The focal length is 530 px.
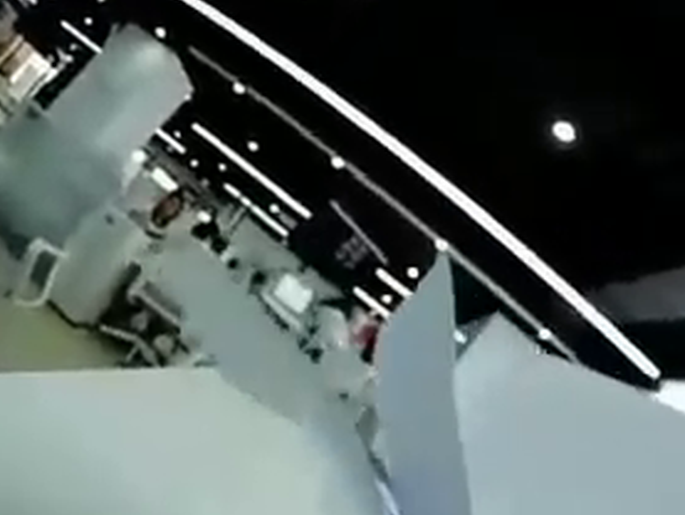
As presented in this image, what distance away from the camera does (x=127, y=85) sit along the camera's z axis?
5.95 meters

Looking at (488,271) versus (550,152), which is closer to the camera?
(550,152)

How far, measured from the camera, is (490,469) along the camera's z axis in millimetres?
224

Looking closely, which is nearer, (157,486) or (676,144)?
(157,486)

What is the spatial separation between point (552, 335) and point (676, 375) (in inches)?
63.15

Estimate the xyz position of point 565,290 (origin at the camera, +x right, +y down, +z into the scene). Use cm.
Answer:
(188.7, 24.7, 416.7)

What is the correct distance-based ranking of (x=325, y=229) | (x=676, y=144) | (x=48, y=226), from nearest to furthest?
(x=48, y=226) < (x=676, y=144) < (x=325, y=229)

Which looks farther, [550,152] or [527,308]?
[527,308]

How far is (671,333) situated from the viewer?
147.31 inches

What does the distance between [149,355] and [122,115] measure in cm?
380.5

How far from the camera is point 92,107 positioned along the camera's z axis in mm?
5851

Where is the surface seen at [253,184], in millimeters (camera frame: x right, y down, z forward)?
(-1185, -978, 6787)

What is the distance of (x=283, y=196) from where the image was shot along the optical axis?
6.76 meters

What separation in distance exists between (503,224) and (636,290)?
1332 millimetres

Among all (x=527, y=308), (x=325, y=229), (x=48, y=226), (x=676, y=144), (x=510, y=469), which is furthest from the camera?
(x=527, y=308)

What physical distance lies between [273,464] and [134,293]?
10.313 ft

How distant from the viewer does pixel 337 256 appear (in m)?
3.14

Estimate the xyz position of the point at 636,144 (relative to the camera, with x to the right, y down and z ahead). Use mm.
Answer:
(1633, -730, 2638)

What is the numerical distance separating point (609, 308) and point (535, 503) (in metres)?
4.68

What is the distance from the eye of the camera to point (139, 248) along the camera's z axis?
3.35 meters

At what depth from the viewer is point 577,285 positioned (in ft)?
14.42

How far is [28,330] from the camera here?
2574 millimetres

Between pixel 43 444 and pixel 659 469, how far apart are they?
29.0 centimetres
